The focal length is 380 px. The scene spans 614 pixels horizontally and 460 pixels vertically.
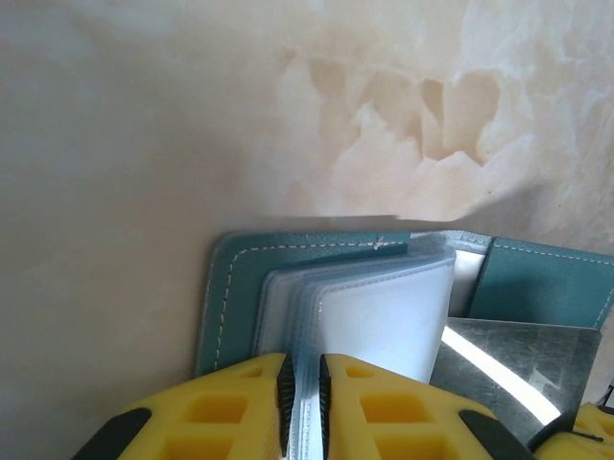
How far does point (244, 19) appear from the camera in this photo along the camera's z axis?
6.5cm

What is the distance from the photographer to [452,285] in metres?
0.120

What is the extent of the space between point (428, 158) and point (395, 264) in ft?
0.108

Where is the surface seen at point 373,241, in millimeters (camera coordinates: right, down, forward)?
(19, 2, 101)

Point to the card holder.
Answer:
(231, 288)

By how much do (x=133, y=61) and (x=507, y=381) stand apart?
14.2 cm

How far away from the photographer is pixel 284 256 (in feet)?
0.275

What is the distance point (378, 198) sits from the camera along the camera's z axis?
10.1 centimetres

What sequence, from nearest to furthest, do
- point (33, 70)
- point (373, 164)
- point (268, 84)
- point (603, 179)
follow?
1. point (33, 70)
2. point (268, 84)
3. point (373, 164)
4. point (603, 179)

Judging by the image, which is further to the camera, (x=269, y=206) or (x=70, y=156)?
(x=269, y=206)

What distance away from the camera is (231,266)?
3.04 inches

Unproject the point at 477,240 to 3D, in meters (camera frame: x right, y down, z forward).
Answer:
(0.061, 0.002, 0.130)

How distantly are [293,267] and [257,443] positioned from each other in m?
0.039

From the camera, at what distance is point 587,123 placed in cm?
16.8

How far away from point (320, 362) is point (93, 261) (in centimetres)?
5.4

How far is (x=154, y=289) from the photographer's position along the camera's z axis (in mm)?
72

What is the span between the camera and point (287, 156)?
0.262ft

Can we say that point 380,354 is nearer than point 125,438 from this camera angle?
No
